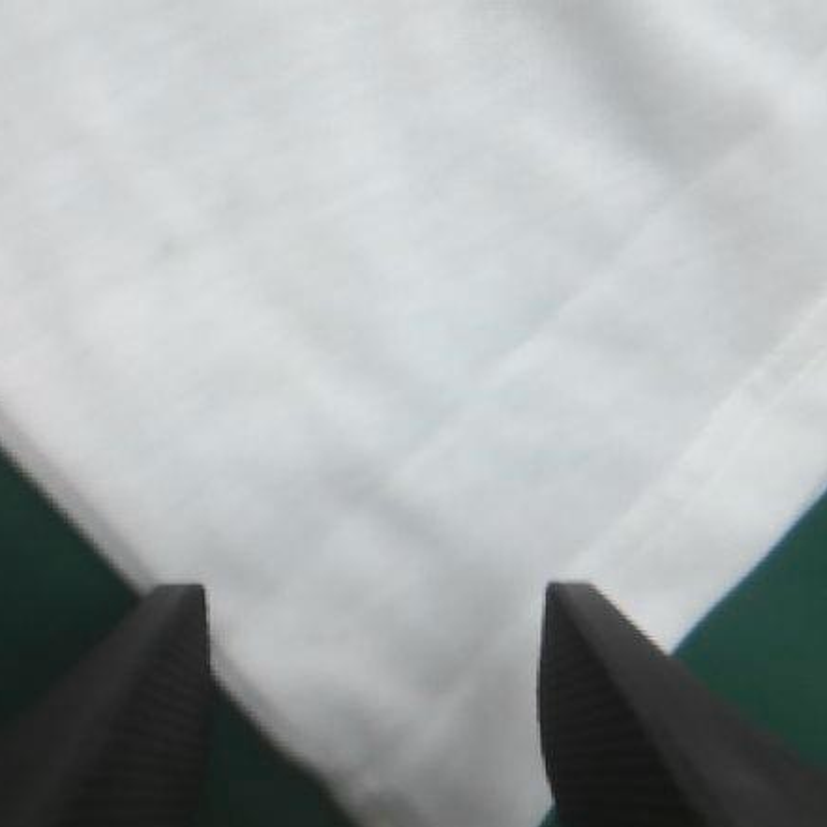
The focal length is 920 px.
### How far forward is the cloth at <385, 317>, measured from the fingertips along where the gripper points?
roughly 1.0 inches

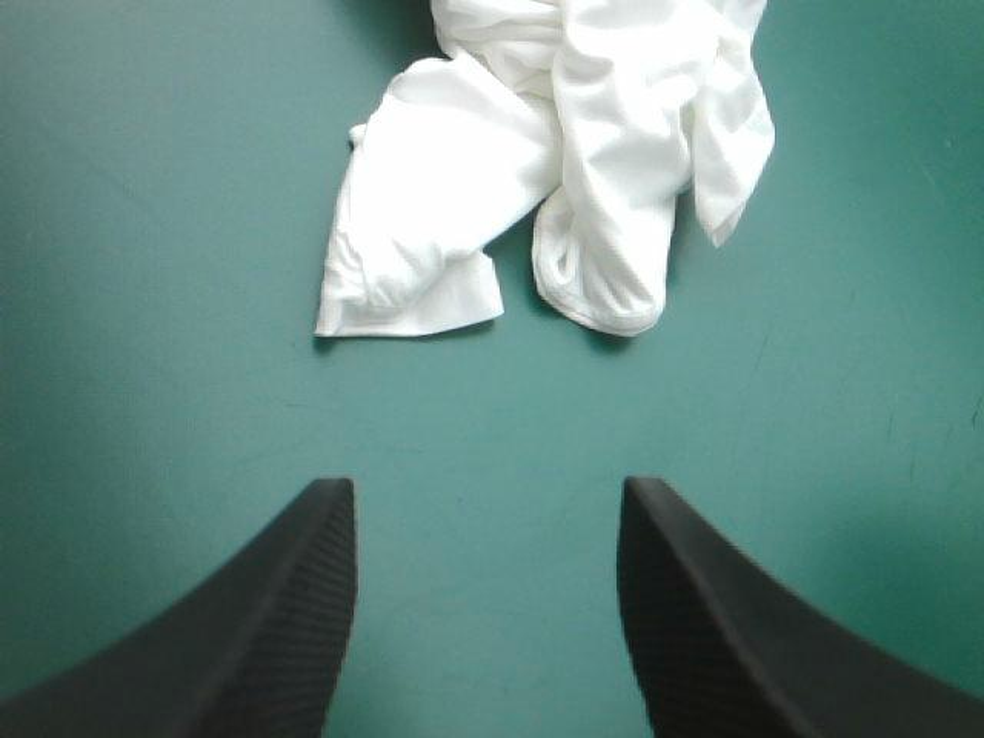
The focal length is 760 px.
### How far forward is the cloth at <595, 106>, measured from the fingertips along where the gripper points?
roughly 8.4 inches

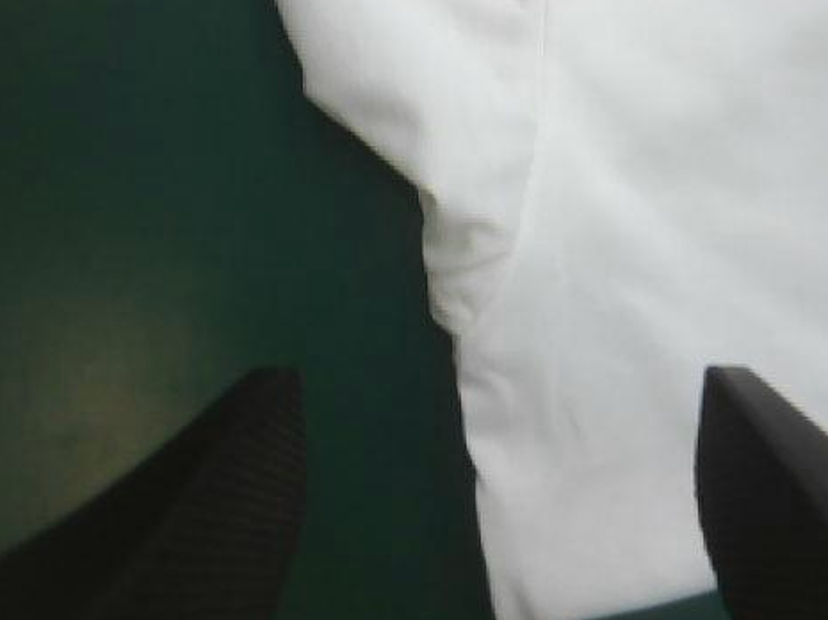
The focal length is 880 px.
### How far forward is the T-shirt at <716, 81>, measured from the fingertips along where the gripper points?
roughly 5.0 inches

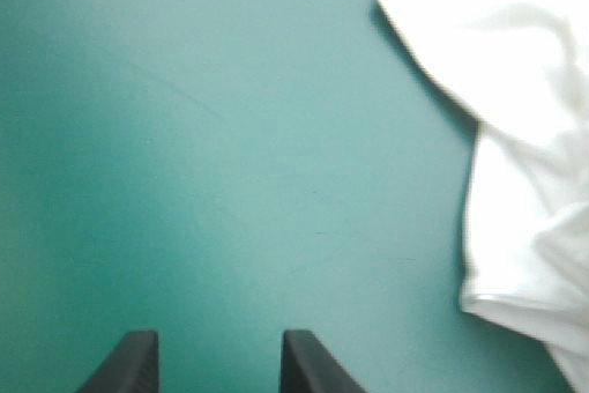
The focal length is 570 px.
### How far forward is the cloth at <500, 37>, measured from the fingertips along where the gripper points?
roughly 8.6 inches

